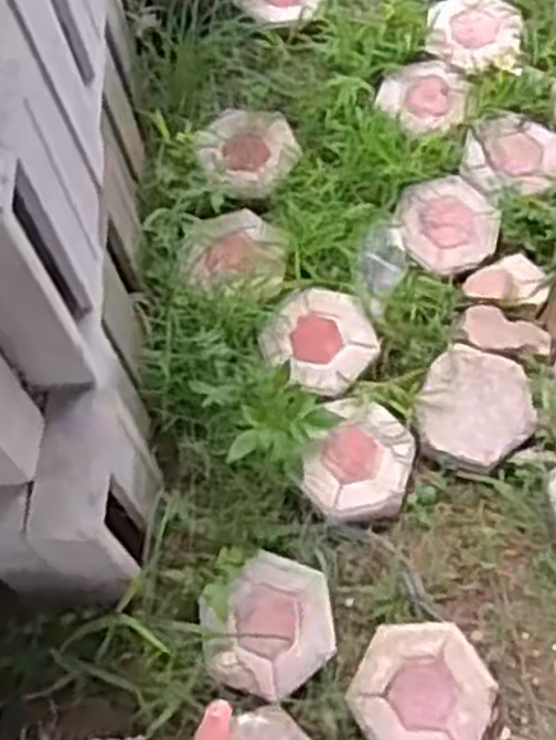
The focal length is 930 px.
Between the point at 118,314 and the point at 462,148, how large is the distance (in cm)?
74.2

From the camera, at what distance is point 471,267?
5.444 feet

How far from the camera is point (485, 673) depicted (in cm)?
139.3

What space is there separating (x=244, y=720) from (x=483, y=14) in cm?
137.3

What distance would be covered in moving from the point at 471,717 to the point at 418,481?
14.25 inches

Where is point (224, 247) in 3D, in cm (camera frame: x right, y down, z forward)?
(-9.2, -21.4, 162.1)

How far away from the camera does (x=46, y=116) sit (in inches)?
43.16

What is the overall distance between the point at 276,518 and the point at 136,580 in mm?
262

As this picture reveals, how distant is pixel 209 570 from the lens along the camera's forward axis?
145.3cm

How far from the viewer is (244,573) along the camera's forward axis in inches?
57.49

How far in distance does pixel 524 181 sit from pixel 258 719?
1031 millimetres

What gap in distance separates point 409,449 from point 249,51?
33.70 inches

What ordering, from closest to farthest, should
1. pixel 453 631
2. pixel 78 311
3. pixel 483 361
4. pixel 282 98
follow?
pixel 78 311
pixel 453 631
pixel 483 361
pixel 282 98

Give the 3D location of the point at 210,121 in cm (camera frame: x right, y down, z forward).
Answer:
(-12.7, -47.3, 175.1)

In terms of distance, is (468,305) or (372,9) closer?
(468,305)

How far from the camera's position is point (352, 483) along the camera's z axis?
5.020ft

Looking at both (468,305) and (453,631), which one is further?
(468,305)

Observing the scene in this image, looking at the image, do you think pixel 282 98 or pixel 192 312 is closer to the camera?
pixel 192 312

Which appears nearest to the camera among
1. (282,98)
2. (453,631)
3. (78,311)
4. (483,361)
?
(78,311)

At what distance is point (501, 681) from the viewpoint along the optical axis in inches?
56.60

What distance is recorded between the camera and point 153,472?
4.811 feet

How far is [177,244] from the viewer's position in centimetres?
158.2

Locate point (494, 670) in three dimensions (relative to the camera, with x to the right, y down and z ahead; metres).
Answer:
(0.328, 0.453, 1.438)
